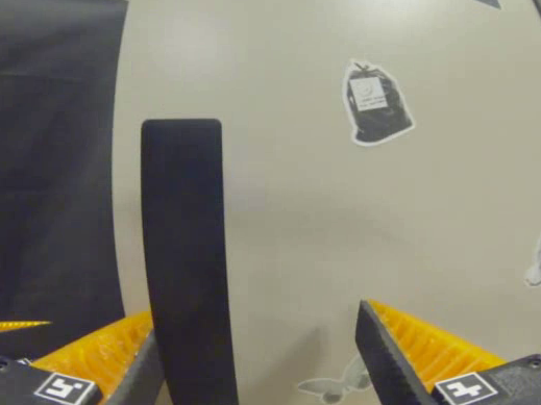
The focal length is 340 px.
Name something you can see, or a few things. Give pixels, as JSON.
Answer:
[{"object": "black handle", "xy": [189, 263]}]

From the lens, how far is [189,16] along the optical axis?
0.18 metres

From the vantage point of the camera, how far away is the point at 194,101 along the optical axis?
183 mm

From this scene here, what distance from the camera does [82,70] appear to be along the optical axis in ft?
2.89

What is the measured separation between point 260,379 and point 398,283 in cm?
10.8

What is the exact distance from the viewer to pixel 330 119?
190 millimetres

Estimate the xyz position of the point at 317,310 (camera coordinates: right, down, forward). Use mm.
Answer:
(27, 72, 185)

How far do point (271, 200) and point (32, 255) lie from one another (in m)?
0.93

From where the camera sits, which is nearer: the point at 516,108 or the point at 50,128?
the point at 516,108

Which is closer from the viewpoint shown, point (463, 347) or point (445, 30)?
point (463, 347)

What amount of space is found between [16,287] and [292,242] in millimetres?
989

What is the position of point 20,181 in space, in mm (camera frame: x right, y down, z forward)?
(-784, -57, 837)

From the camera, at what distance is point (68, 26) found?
2.639ft

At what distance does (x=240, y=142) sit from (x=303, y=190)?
47 millimetres

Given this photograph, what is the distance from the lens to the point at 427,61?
19.8cm

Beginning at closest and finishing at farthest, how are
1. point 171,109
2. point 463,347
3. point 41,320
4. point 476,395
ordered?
point 476,395 → point 463,347 → point 171,109 → point 41,320

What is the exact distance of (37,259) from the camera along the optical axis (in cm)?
77.9

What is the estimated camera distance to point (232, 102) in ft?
0.61
